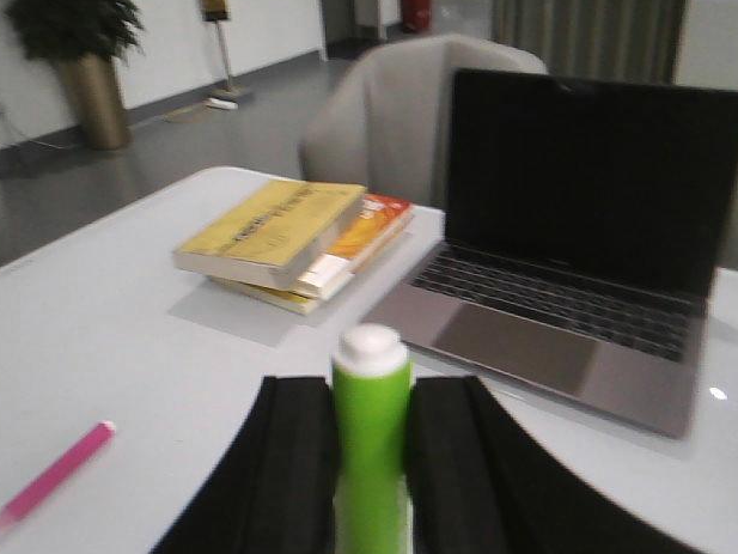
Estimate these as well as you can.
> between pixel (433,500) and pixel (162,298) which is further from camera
pixel (162,298)
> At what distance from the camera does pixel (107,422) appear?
49 cm
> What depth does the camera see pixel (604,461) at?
46 cm
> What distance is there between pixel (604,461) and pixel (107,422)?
40 cm
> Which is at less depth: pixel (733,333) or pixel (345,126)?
pixel (733,333)
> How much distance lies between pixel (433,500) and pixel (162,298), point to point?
64 cm
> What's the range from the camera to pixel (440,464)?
9 cm
